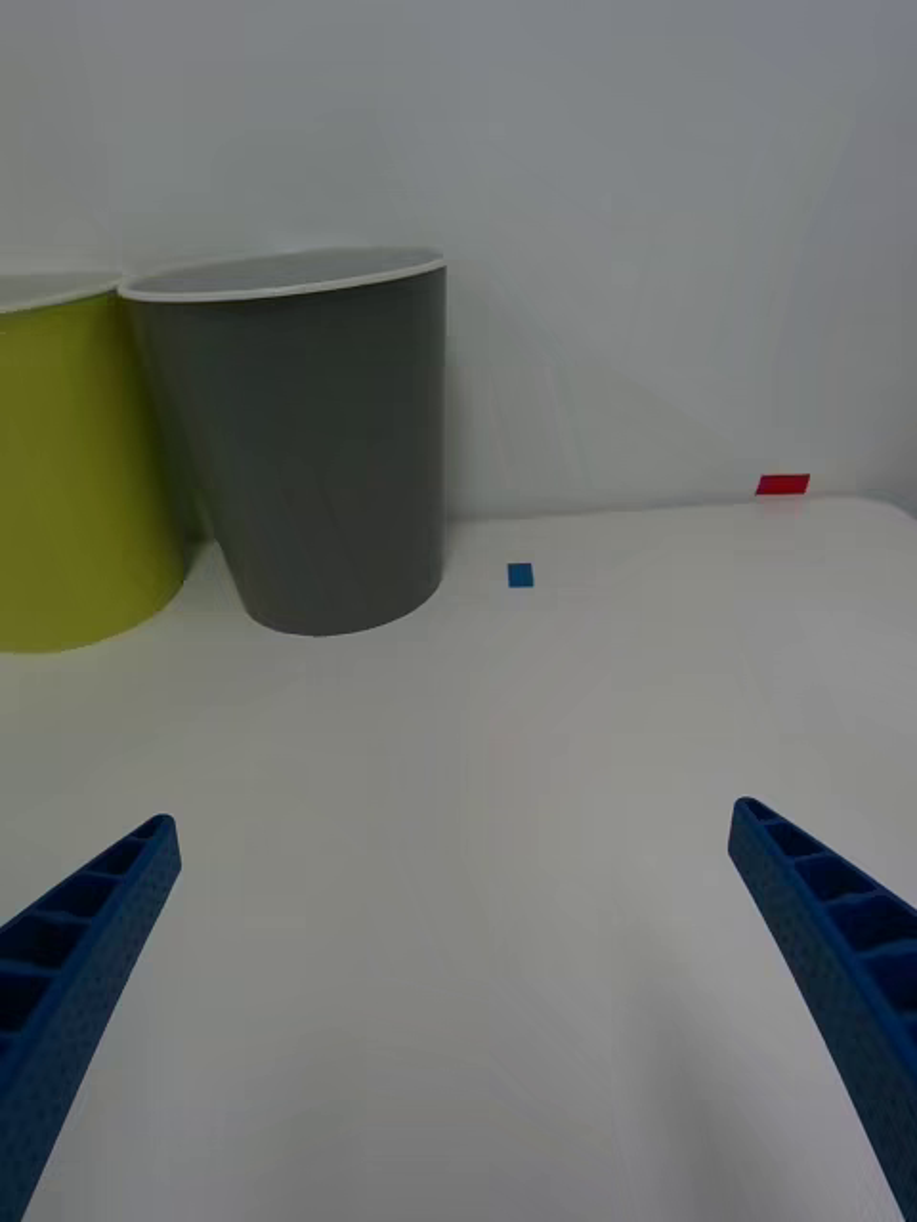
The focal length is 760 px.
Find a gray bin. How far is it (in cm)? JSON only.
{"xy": [308, 451], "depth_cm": 45.9}
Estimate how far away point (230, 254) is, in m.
0.578
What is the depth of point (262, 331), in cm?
41.8
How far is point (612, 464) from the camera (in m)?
0.638
